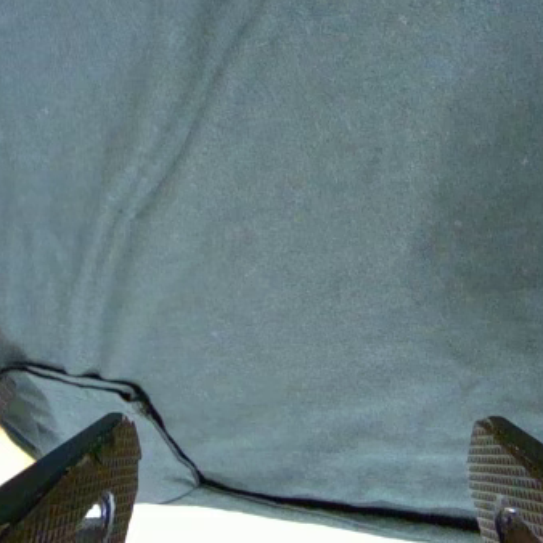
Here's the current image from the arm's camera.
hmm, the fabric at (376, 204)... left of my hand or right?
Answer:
right
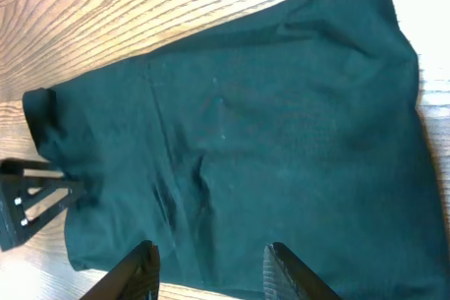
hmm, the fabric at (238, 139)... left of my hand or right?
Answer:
right
